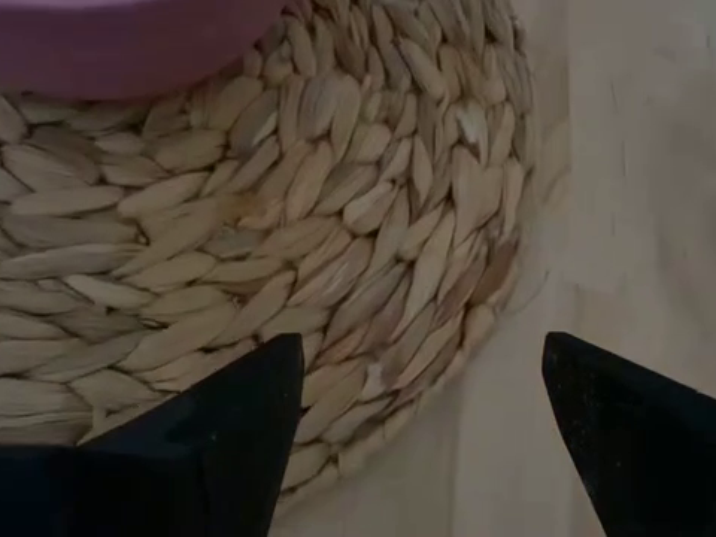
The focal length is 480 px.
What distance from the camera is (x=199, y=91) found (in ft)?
0.62

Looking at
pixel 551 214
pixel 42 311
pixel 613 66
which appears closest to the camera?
pixel 42 311

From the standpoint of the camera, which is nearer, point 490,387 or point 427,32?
point 490,387

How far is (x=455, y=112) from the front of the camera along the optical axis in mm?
207

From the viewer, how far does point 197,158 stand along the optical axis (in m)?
0.18

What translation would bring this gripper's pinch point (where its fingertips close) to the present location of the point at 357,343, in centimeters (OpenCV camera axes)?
(-1.7, 0.6, 6.1)

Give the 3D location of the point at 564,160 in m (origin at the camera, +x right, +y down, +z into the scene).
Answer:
(0.097, -0.051, 0.221)

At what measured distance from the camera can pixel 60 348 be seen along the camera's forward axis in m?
0.15

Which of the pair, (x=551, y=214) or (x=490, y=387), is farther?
(x=551, y=214)

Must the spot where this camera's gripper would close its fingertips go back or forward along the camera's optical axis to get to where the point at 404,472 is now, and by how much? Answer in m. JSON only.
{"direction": "forward", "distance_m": 0.054}

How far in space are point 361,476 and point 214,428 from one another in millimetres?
109

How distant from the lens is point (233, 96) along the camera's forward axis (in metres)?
0.19

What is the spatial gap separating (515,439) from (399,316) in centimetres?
6.3

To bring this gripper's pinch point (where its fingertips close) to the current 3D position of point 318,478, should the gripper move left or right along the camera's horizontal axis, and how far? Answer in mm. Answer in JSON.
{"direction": "left", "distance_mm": 29}

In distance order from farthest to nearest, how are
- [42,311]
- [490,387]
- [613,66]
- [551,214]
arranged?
[613,66], [551,214], [490,387], [42,311]

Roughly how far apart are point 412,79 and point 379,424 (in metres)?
0.14

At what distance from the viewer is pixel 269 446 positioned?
0.08m

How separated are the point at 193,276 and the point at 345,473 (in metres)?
0.08

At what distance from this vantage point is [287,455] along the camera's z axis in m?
0.10

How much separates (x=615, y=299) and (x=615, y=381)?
14.4cm

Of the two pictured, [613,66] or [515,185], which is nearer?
[515,185]

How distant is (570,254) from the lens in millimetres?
205

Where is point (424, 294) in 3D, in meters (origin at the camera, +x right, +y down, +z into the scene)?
(0.025, 0.010, 0.180)

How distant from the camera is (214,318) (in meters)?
0.16

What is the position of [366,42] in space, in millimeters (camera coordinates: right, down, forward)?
(4, -98, 209)

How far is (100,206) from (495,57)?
0.593ft

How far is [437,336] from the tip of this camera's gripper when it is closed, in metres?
0.07
